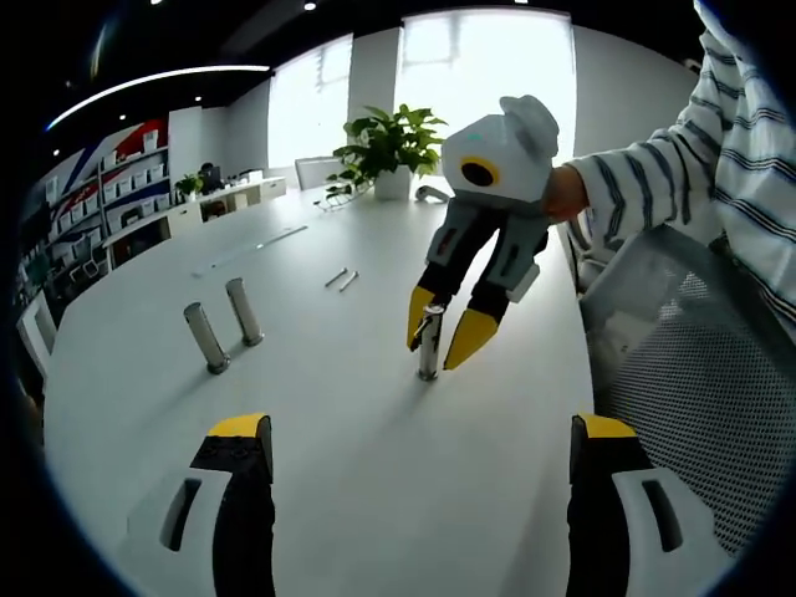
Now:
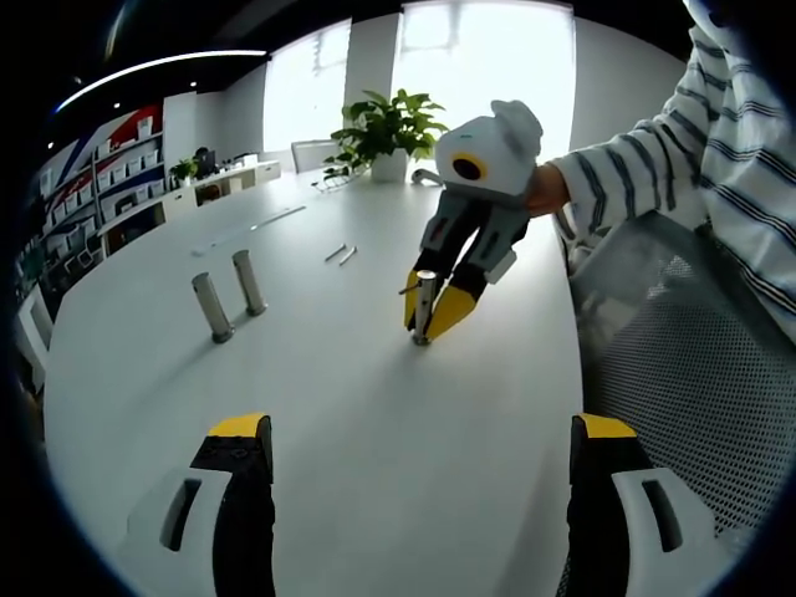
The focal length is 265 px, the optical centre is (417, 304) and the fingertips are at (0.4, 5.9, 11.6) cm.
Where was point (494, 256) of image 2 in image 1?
[515, 273]
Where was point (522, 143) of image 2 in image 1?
[538, 142]
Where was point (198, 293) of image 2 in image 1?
[190, 324]
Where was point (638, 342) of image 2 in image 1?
[652, 365]
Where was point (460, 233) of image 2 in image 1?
[470, 245]
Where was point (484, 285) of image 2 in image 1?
[506, 305]
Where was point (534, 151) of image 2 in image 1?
[550, 151]
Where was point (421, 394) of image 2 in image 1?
[427, 433]
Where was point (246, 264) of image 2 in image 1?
[240, 292]
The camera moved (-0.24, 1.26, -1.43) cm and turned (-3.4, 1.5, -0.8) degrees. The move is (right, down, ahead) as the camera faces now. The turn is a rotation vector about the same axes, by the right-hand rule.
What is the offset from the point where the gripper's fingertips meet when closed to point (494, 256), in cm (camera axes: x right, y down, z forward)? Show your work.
Match in image 1: (515, 273)
Lens distortion: too large to triangulate
Estimated depth ≈ 19.4 cm
Right of the camera ≈ 5.9 cm
Down from the camera ≈ -3.7 cm
From the fingertips = (right, down, depth) - fingertips = (5.9, -3.7, 19.4) - (0.4, 5.9, 11.6) = (5.5, -9.6, 7.8) cm
Is that point where the fingertips would close? no
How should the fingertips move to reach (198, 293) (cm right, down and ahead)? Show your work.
Match in image 1: (190, 324)
Lens distortion: too large to triangulate
Estimated depth ≈ 16.7 cm
Right of the camera ≈ -18.5 cm
Down from the camera ≈ -0.9 cm
From the fingertips = (right, down, depth) - fingertips = (-18.5, -0.9, 16.7) - (0.4, 5.9, 11.6) = (-18.9, -6.8, 5.1) cm
Is that point where the fingertips would close? no
